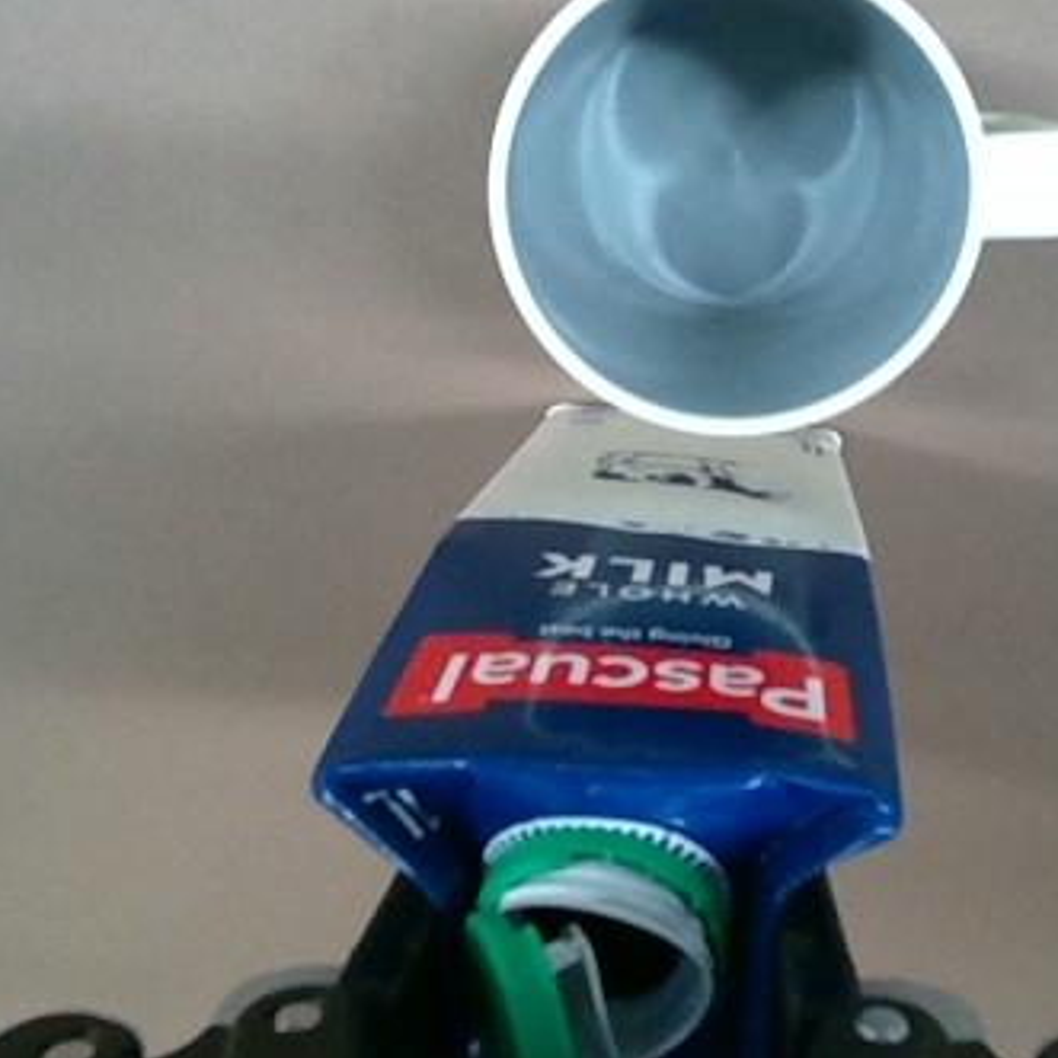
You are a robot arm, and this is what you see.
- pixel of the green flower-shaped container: No green flower-shaped container in view
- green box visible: No
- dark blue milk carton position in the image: (624,679)
